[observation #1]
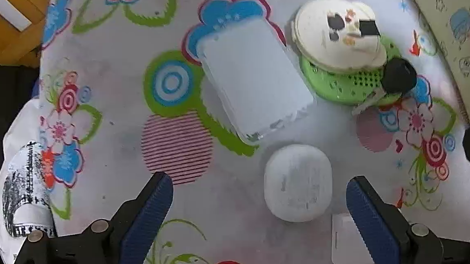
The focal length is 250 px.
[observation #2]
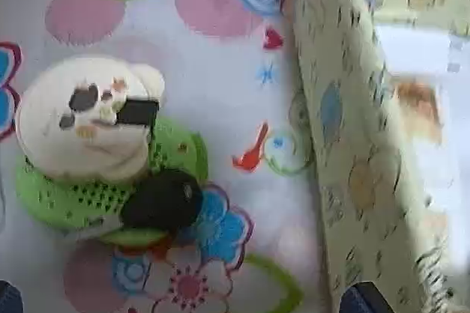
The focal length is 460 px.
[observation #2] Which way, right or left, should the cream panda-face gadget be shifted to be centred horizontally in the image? Right
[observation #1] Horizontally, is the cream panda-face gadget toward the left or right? Right
